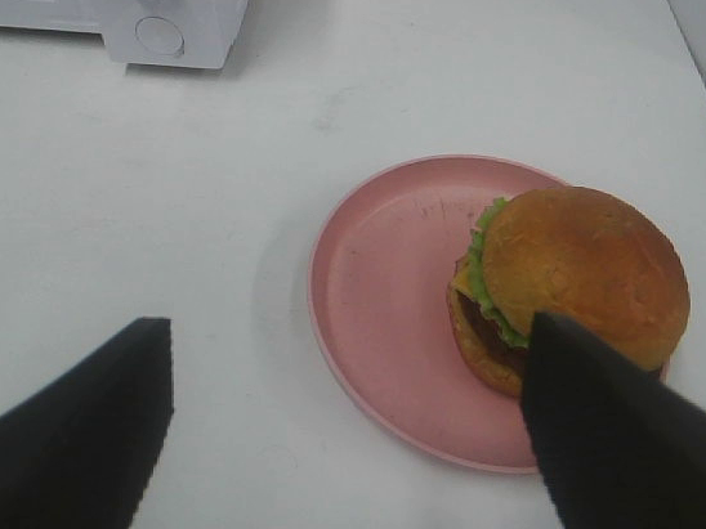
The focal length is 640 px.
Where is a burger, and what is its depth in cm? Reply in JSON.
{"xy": [571, 251], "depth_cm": 31.2}
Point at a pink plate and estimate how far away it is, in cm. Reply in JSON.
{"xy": [391, 245], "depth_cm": 42.4}
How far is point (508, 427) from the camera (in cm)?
35.2
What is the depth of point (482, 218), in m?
0.369
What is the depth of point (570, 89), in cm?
54.1
